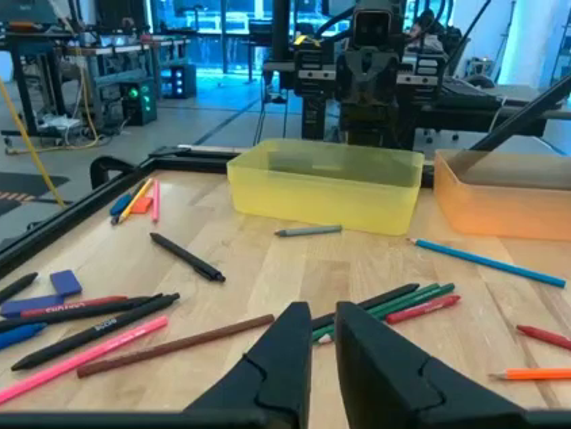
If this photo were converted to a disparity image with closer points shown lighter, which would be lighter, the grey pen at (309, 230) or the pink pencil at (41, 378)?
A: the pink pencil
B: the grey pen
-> A: the pink pencil
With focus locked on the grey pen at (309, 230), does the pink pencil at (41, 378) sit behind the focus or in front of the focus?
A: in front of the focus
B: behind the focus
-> A: in front of the focus
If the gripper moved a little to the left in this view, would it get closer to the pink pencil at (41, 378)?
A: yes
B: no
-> A: yes
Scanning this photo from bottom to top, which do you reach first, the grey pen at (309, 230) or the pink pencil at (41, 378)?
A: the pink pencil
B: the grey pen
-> A: the pink pencil
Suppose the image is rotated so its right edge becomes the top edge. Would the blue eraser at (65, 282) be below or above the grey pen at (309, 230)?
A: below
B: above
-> A: below
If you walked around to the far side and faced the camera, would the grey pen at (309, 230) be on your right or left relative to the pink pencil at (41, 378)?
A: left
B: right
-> A: left
